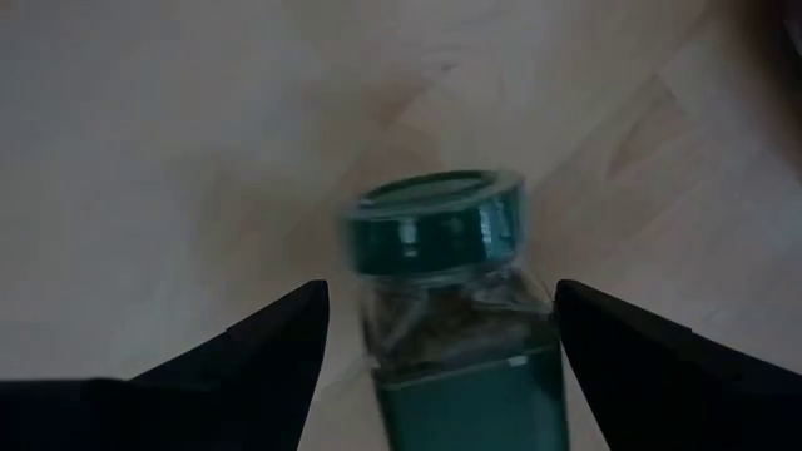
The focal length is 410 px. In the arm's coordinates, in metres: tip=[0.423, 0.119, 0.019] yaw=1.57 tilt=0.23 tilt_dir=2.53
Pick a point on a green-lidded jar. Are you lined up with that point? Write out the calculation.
Green-lidded jar: at (437, 271)
Where the gripper would land: (443, 297)
Error right in the picture ≈ -0.007 m
Error up in the picture ≈ 0.015 m
Picture right, in the arm's axes = (cos(yaw), sin(yaw)) = (cos(1.57), sin(1.57)) = (0.001, 1.000)
Picture up, in the arm's axes = (-sin(yaw), cos(yaw)) = (-1.000, 0.001)
Move = error right · picture right + error up · picture up = -0.007 · (0.001, 1.000) + 0.015 · (-1.000, 0.001) = (-0.015, -0.007) m
Goal = tip + move = (0.423, 0.119) + (-0.015, -0.007) = (0.408, 0.112) m
Distance to move = √((-0.015)² + (-0.007)²) = 0.017 m
Lined up (within 0.02 m)? 0.017 < 0.02, so yes
